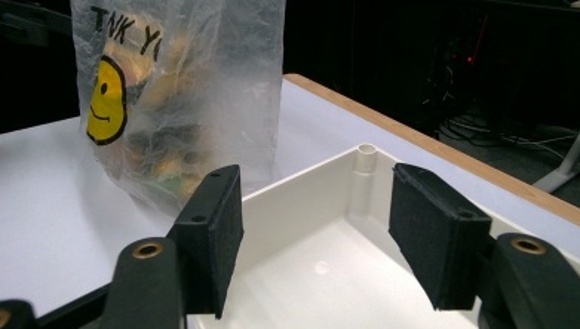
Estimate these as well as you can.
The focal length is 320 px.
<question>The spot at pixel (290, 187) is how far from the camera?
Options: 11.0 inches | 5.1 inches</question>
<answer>11.0 inches</answer>
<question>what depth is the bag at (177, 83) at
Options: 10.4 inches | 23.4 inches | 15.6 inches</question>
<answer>10.4 inches</answer>
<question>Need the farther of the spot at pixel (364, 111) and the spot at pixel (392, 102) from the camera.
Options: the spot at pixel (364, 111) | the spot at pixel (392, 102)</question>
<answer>the spot at pixel (392, 102)</answer>
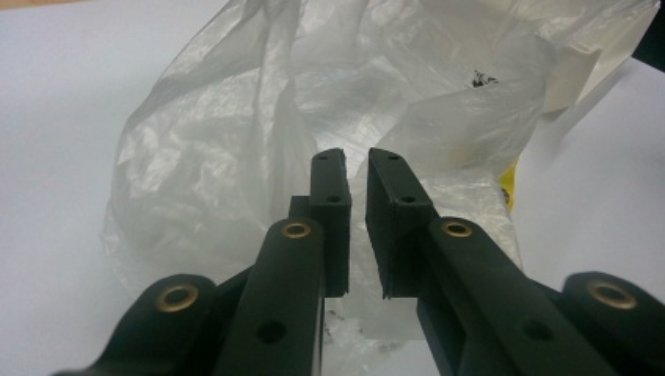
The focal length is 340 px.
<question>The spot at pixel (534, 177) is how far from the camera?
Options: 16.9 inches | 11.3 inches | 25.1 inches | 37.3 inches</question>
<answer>11.3 inches</answer>
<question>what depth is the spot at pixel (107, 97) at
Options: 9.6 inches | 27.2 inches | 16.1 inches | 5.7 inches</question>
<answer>9.6 inches</answer>
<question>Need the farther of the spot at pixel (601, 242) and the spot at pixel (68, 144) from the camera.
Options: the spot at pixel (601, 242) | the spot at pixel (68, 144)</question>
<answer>the spot at pixel (601, 242)</answer>
